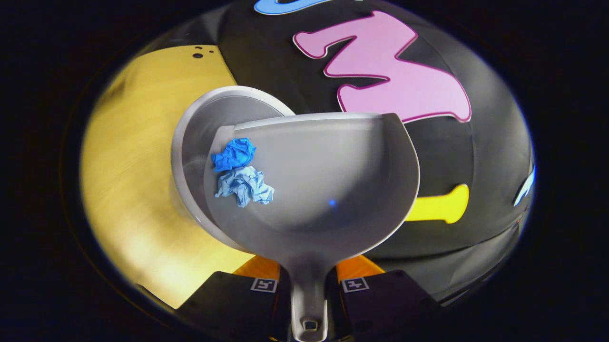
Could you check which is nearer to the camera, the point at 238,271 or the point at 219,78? the point at 238,271
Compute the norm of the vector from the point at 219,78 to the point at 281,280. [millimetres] 450 millimetres
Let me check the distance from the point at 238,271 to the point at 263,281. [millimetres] 24 millimetres
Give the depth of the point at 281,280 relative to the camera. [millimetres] 69 millimetres
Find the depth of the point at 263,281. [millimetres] 61 millimetres
